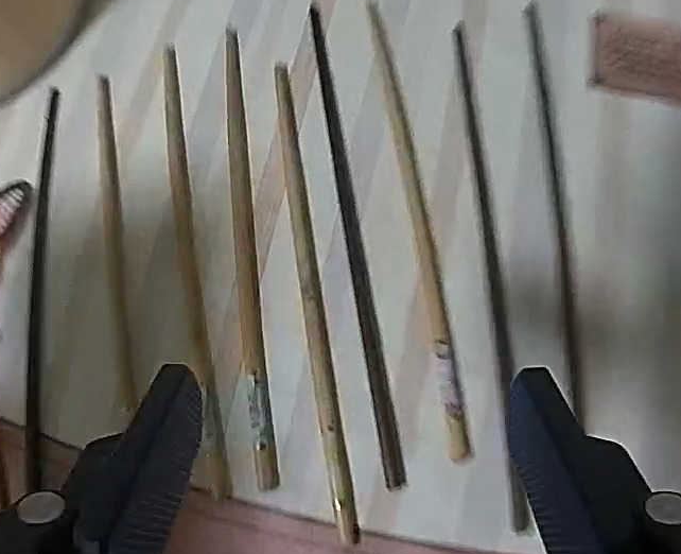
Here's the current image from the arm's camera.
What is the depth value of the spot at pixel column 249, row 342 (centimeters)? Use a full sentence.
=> Looking through the camera, the spot at pixel column 249, row 342 is about 29.3 cm away.
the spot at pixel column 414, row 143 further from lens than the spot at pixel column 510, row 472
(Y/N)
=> Y
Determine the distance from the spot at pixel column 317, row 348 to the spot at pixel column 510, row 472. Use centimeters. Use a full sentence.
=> The Euclidean distance from the spot at pixel column 317, row 348 to the spot at pixel column 510, row 472 measures 10.1 cm.
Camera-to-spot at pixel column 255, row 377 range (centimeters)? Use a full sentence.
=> The depth of the spot at pixel column 255, row 377 is 28.9 cm.
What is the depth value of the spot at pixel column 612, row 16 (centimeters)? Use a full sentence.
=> The range from the camera to the spot at pixel column 612, row 16 is 31.3 cm.
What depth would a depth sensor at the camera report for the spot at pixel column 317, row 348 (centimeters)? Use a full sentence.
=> The photo places the spot at pixel column 317, row 348 at a depth of 28.9 cm.
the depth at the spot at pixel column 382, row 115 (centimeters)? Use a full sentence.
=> Looking through the camera, the spot at pixel column 382, row 115 is about 31.4 cm away.
